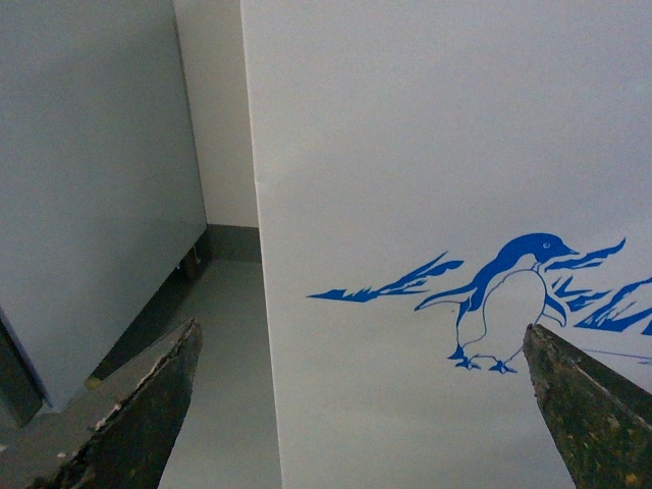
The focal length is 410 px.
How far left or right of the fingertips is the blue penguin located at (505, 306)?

right: 12.3 cm

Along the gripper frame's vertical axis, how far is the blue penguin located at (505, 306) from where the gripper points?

down: 11.4 cm

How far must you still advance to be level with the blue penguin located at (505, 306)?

15.8 cm

